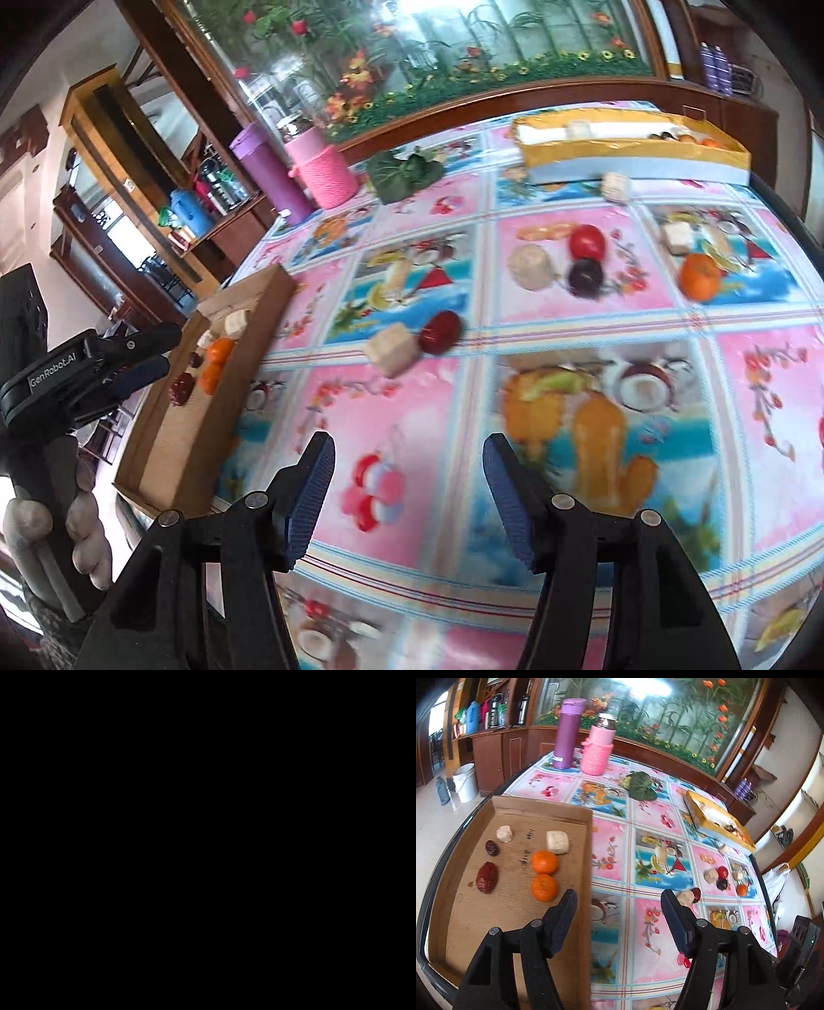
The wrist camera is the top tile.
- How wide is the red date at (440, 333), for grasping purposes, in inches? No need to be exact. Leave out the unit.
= 1
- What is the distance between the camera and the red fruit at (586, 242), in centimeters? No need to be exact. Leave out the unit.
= 18
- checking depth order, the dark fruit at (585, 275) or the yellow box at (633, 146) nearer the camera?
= dark fruit
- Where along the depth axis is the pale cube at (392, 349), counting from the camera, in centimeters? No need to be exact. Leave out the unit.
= 19
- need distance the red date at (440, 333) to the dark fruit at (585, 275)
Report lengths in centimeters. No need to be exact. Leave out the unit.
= 10
